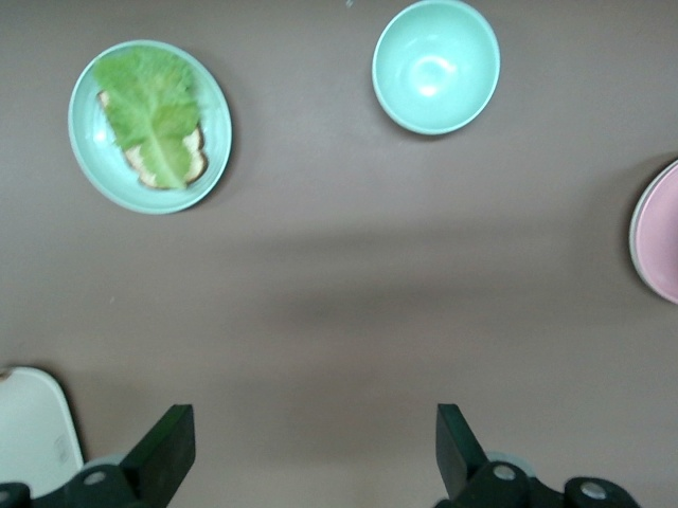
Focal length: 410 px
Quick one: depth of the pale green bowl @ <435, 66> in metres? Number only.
0.469
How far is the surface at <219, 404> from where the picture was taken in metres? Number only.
0.596
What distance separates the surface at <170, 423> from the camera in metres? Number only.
0.133
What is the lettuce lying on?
A slice of bread
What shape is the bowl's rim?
The bowl's rim is round.
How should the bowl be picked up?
Grip it gently by the rim
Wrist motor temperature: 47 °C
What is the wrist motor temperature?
The wrist motor temperature is 47 °C.
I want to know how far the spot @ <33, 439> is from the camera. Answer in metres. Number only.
0.539
